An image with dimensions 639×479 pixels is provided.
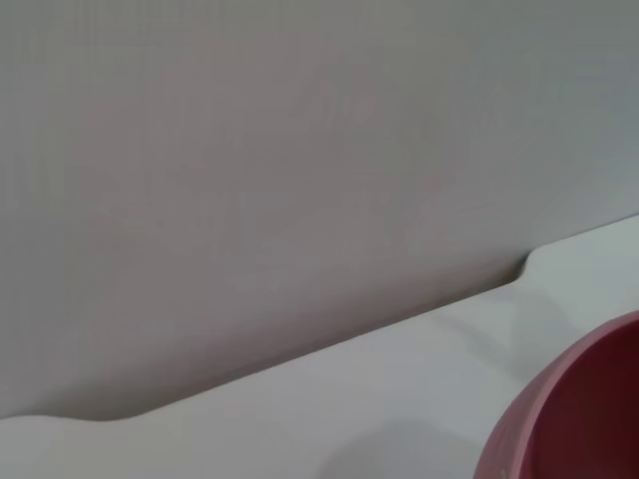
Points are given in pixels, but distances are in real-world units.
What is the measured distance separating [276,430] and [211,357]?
6.5 cm

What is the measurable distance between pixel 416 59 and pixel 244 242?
0.129 meters

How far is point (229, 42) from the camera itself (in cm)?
24.3

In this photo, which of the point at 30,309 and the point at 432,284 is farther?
the point at 432,284

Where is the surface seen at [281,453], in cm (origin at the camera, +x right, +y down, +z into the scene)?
(-1.6, 10.9, 31.6)

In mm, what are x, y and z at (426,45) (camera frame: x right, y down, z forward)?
(57, -98, 305)

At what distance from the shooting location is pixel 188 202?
0.928 feet

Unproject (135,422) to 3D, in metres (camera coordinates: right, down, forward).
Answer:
(-0.091, 0.093, 0.314)

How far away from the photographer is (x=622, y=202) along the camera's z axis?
0.571 meters

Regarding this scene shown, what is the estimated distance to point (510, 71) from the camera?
0.355 metres

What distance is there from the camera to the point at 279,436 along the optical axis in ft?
1.061

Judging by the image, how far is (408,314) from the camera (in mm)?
472

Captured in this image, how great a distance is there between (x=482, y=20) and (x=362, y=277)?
0.173 m

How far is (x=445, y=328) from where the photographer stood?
1.373 ft

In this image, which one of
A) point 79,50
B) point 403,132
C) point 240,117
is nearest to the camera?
point 79,50

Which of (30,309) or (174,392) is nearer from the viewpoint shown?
(30,309)

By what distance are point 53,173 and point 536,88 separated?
0.287m

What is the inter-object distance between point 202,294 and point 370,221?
112 millimetres

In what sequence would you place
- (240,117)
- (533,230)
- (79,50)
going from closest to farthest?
(79,50)
(240,117)
(533,230)

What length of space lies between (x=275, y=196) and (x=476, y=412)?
0.178 m

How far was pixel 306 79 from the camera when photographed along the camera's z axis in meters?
0.276

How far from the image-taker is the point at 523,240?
504mm

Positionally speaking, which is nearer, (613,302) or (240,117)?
(240,117)
